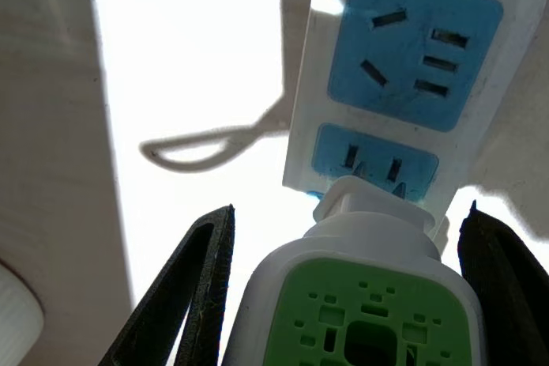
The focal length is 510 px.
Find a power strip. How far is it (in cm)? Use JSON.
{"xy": [425, 17], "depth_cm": 11.8}
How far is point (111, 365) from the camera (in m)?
0.080
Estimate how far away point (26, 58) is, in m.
0.195
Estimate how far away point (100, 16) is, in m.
0.173
